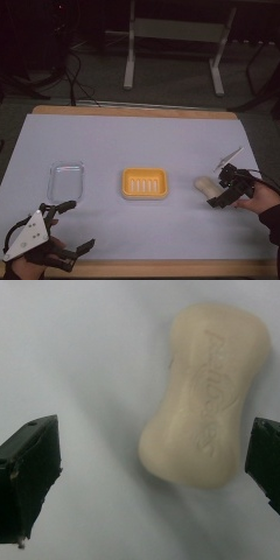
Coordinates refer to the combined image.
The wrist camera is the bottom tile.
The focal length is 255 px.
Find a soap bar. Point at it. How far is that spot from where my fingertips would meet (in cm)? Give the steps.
Where the fingertips would meet: pixel (147, 434), depth ~ 11.2 cm
Soap bar: pixel (205, 397), depth ~ 11.7 cm
Forward = object depth - fingertip depth = 11.7 - 11.2 = 0.5 cm
Right of the fingertips ~ 2.7 cm
Down from the fingertips ~ -1.7 cm
Straight-line distance = sqrt(forward**2 + right**2 + down**2) = sqrt(0.5**2 + 2.7**2 + (-1.7)**2) = 3.2 cm
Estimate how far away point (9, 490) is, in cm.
6.4
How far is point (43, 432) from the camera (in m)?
0.086
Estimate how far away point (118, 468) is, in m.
0.153
